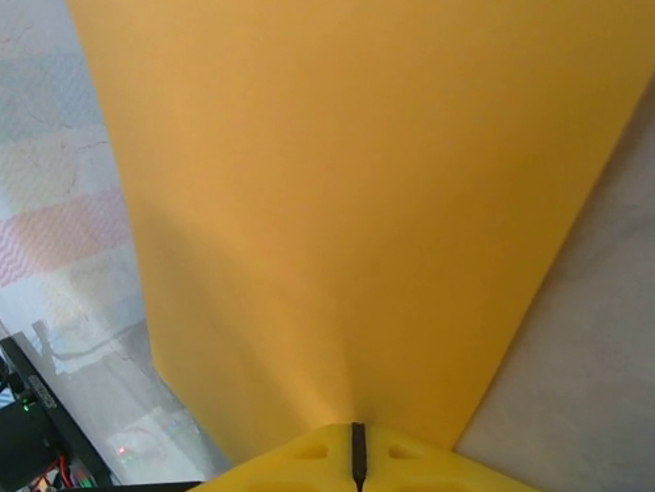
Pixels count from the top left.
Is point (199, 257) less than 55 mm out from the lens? nope
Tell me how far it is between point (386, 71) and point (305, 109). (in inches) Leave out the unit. 0.6
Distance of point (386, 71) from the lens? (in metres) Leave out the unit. 0.061
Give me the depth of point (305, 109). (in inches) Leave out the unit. 2.9
